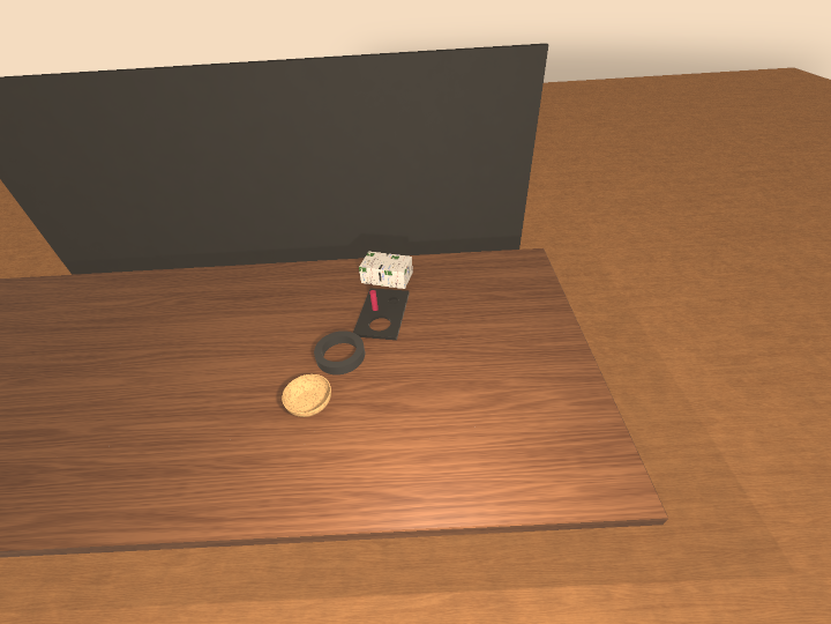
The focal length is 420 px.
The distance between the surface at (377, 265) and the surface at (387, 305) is 121 mm.
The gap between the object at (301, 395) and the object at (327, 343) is 29 mm.
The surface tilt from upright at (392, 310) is 88°.
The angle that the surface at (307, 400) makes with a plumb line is 90°.
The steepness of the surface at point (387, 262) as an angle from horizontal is 0°.
